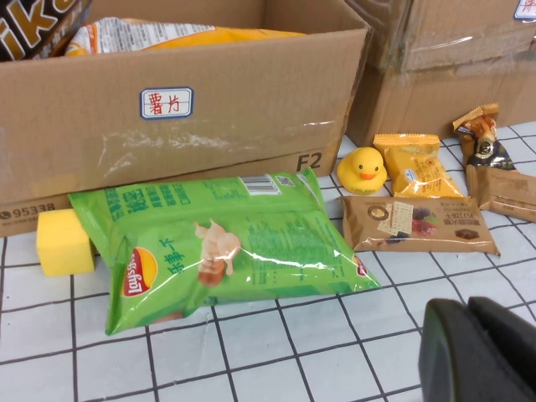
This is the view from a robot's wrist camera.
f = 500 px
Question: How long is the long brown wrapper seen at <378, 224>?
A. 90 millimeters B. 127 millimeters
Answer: B

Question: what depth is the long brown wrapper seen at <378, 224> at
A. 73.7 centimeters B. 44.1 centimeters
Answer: B

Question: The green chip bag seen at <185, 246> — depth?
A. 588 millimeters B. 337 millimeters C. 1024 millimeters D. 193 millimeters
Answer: B

